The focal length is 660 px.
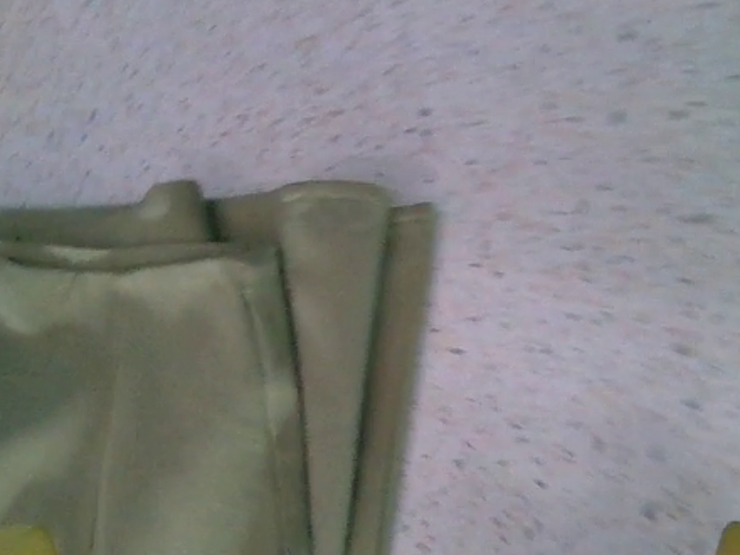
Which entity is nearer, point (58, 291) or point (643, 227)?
point (643, 227)

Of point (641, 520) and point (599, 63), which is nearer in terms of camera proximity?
point (641, 520)

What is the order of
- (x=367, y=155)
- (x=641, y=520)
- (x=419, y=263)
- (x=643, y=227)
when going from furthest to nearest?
1. (x=367, y=155)
2. (x=419, y=263)
3. (x=643, y=227)
4. (x=641, y=520)

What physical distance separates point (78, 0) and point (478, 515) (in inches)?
12.60

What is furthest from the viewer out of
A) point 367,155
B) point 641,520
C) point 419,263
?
point 367,155

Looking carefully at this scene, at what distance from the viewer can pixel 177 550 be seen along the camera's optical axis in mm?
229

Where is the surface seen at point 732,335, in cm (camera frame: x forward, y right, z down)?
(20.5, 11.5, 1.8)

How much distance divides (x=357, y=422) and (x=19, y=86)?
0.863 feet

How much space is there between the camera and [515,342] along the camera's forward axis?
22.8 cm

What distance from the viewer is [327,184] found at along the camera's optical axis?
0.242 meters

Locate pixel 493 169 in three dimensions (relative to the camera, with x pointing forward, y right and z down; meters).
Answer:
(0.246, 0.046, -0.040)

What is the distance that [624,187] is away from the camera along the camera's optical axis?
22.8cm

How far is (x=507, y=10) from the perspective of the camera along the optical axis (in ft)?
0.854

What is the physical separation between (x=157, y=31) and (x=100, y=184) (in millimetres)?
79

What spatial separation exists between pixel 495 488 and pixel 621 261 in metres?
0.088

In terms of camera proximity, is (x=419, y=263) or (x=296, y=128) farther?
(x=296, y=128)

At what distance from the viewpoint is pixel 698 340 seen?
20.8 cm

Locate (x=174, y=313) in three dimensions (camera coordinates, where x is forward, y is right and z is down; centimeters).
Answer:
(25.2, -7.5, 1.4)

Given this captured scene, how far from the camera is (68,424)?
0.263 m

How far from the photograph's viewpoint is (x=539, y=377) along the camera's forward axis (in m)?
0.222

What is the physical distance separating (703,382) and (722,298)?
0.028 m

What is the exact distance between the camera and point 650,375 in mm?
211

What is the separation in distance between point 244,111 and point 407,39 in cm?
7.7
